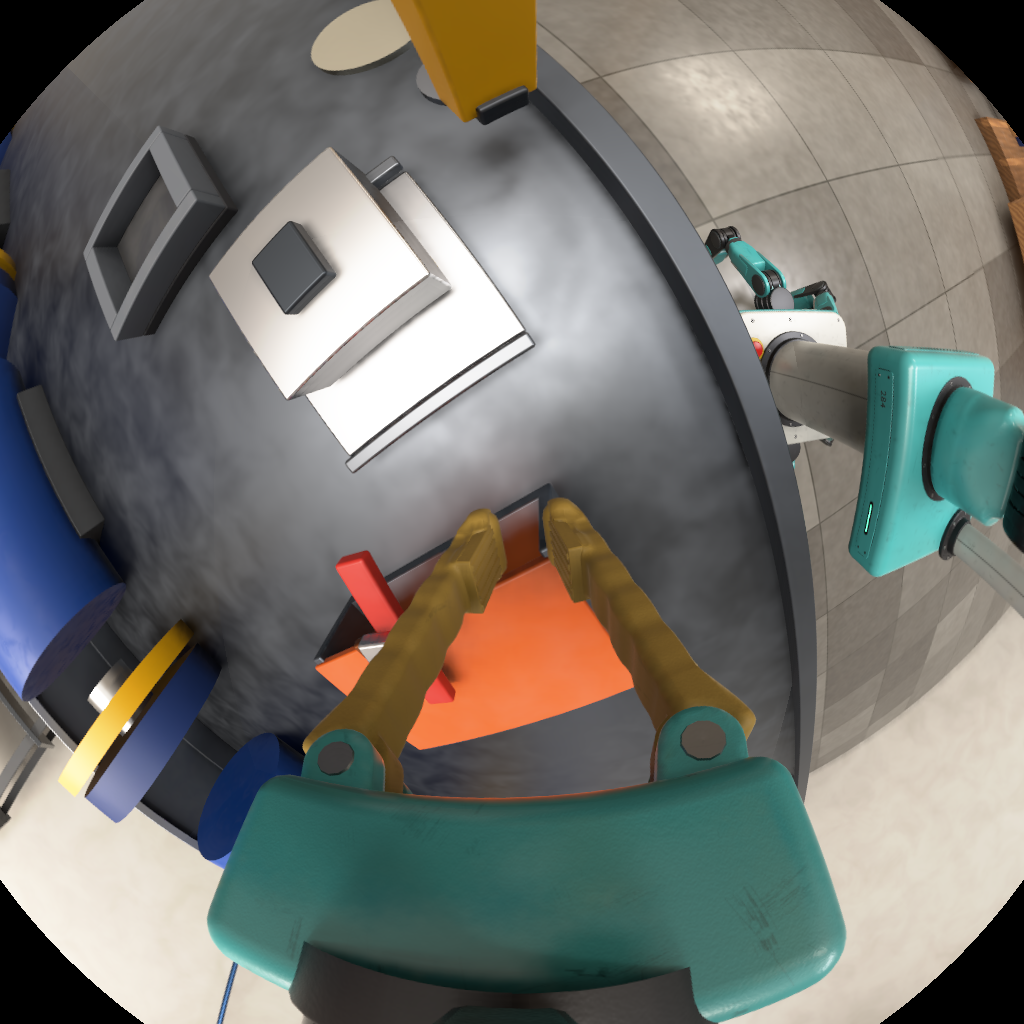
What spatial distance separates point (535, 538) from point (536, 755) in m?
0.332

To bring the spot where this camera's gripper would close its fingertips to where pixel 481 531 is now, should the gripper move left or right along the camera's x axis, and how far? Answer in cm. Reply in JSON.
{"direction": "left", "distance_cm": 1.8}

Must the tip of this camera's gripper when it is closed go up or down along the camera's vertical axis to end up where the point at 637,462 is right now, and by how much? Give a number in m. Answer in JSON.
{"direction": "up", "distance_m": 0.044}

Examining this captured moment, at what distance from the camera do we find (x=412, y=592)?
0.282 meters

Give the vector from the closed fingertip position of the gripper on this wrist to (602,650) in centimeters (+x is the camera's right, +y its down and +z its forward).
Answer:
(4.7, 7.0, 3.2)

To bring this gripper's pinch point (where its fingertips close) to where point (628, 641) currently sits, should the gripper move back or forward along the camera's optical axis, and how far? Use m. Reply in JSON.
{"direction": "back", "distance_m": 0.078}

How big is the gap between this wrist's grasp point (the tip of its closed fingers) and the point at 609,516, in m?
0.106

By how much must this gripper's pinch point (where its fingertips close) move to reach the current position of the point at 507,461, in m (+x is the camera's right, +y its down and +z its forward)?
(-0.009, -0.044, 0.072)

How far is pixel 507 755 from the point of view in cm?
41.7

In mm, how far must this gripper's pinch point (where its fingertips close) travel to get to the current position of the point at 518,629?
60

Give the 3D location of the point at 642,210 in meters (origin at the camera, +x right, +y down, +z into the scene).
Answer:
(0.069, -0.160, 0.148)

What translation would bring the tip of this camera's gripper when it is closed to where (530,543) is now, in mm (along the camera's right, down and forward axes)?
(7, 10, 81)

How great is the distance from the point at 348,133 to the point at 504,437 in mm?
250

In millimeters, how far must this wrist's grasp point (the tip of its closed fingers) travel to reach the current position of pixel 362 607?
90

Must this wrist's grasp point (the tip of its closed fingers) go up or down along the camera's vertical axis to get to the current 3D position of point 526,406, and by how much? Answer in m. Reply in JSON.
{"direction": "up", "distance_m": 0.077}

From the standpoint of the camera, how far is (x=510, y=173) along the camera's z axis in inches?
6.47

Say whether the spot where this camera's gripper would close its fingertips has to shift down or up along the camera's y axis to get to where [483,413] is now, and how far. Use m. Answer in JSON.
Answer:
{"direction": "up", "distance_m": 0.073}

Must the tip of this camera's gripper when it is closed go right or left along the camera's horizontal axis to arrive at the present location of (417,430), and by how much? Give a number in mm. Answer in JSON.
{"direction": "left", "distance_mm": 68}

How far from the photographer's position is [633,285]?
0.632ft

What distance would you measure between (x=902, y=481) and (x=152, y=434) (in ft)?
2.629
